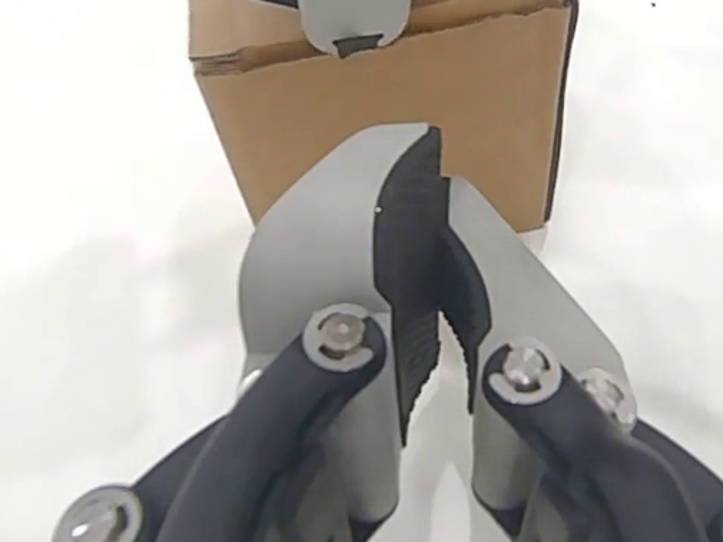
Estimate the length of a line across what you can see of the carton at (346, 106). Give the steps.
True size ≈ 8.7 cm
Edge pixels: (224, 149), (573, 28)
Size in pixels = √((573 - 224)² + (149 - 28)²) = 369 px
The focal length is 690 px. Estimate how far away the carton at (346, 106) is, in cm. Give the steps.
Distance from the camera = focal length · true size / size in pixels = 690 · 8.7 / 369 = 16.3 cm
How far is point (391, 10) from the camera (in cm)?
13.9
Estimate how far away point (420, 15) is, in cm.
15.1
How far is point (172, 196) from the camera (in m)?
0.228
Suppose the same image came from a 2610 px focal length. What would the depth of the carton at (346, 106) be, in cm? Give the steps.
Distance from the camera = focal length · true size / size in pixels = 2610 · 8.7 / 369 = 61.5 cm
